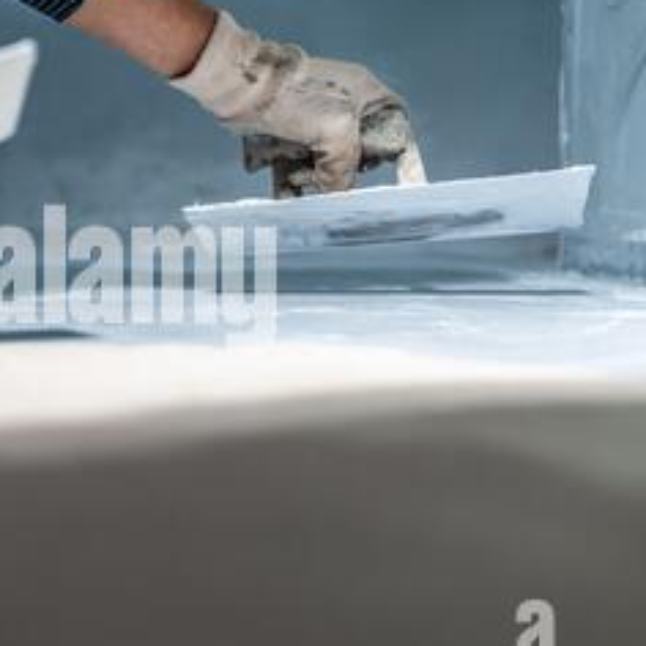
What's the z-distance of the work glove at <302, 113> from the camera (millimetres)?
1418 millimetres
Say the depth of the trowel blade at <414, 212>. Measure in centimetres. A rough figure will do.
130 centimetres
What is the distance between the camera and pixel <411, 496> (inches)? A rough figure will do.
31 inches
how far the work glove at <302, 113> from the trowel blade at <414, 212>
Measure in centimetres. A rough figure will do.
16 centimetres
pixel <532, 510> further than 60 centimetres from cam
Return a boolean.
true
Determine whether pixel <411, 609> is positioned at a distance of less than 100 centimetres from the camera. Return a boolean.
true
